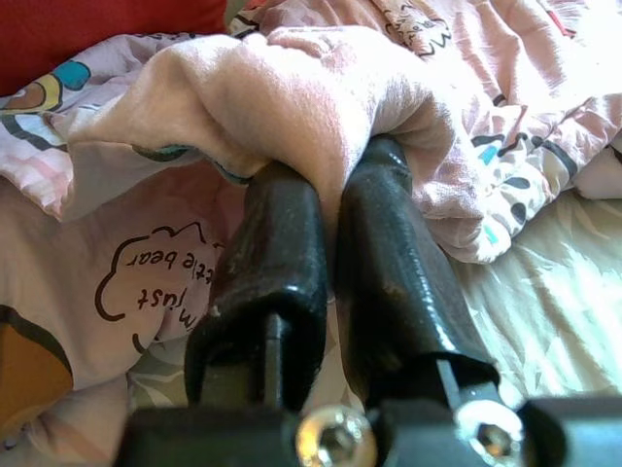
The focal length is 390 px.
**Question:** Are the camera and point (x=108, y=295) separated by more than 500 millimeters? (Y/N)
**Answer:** N

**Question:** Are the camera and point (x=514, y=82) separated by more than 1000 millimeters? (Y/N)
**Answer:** N

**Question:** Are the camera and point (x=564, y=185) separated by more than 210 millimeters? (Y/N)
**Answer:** Y

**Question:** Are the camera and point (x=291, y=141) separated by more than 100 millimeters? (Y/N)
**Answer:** N

